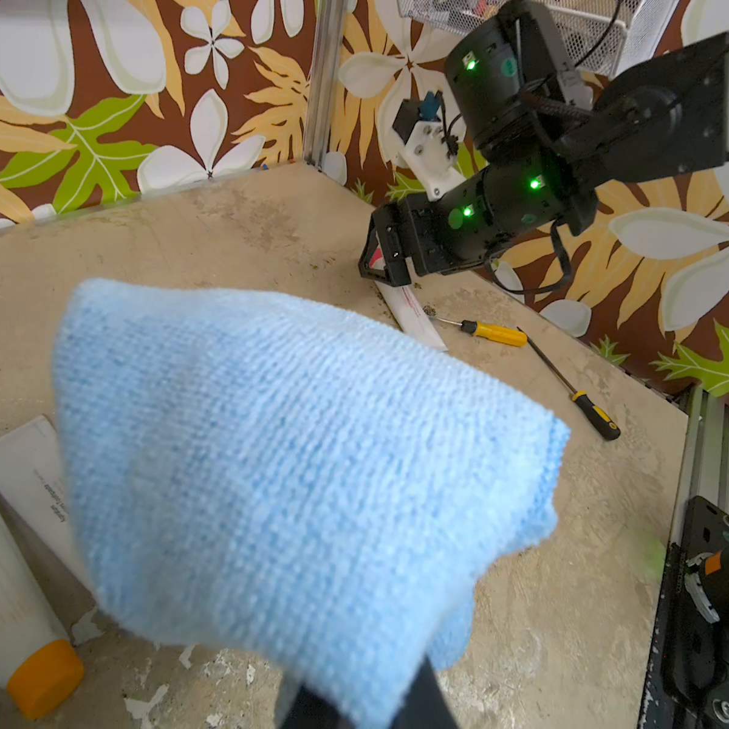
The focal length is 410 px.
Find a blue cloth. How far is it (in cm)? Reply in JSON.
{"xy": [308, 474], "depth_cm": 6.6}
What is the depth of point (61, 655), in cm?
21.9
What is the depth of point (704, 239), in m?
0.50
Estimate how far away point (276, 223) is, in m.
0.59
